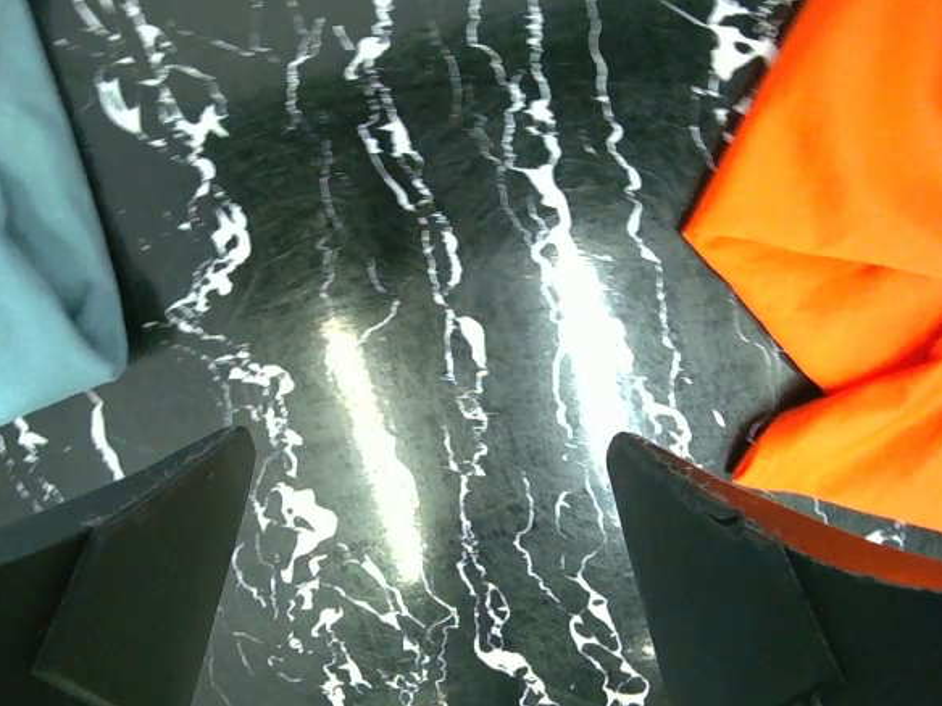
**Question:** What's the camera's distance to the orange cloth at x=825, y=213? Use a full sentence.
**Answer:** The camera is separated from the orange cloth by 10.7 inches.

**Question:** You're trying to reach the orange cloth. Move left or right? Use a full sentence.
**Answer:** The orange cloth lies to the gripper's right.

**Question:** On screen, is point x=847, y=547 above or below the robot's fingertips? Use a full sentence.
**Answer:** In the frame, point x=847, y=547 is below the robot's fingertips.

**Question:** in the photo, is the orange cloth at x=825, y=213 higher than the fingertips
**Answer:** Yes.

